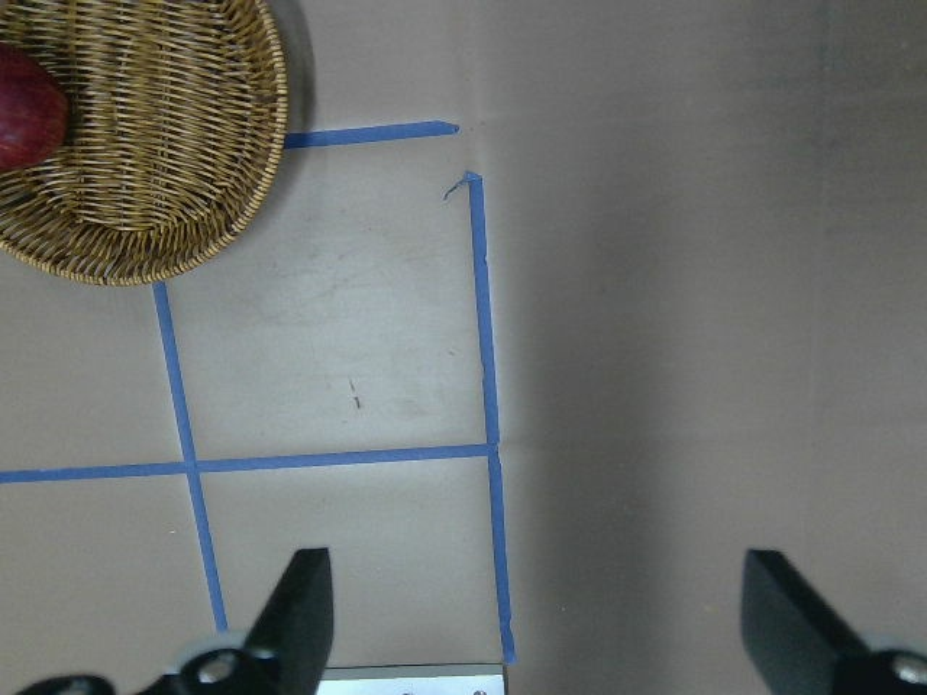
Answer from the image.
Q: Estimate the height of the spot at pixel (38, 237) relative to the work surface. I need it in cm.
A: about 2.6cm
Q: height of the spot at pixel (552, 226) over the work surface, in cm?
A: about 0.0cm
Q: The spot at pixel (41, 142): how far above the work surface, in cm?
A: about 4.7cm
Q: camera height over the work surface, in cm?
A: about 48.5cm
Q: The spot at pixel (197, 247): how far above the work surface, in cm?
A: about 2.8cm
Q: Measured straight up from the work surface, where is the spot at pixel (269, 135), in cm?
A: about 2.7cm
